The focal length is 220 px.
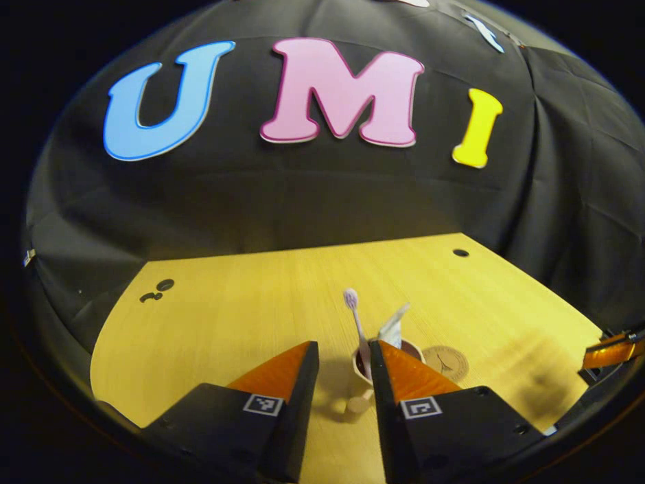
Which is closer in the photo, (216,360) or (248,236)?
(216,360)

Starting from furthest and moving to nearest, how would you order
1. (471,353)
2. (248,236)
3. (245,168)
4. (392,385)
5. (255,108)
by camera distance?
(248,236), (245,168), (255,108), (471,353), (392,385)

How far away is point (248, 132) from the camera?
0.369 meters

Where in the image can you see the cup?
[361, 383]

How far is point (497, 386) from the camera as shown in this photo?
179 millimetres

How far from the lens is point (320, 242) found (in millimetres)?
587

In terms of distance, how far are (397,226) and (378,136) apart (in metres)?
0.300

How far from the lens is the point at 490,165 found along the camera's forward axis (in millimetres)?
505

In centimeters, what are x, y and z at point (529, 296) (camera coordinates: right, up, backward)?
(51.6, -15.8, -35.3)

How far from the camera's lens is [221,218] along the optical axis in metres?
0.478

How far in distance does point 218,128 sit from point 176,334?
0.443 meters

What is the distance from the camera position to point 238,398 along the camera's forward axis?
6.4 centimetres

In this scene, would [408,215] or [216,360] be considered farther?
[408,215]

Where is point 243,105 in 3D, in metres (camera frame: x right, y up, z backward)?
(-0.163, 0.299, -0.330)

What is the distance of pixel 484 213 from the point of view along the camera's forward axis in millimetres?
618

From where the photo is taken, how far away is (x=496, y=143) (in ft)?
1.513

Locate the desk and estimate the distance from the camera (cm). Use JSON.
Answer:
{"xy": [241, 317], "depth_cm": 36.2}

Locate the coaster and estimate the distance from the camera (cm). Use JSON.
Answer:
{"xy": [446, 363], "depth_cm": 25.0}

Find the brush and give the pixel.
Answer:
(353,305)

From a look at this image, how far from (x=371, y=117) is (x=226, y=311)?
0.532m

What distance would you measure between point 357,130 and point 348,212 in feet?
0.741
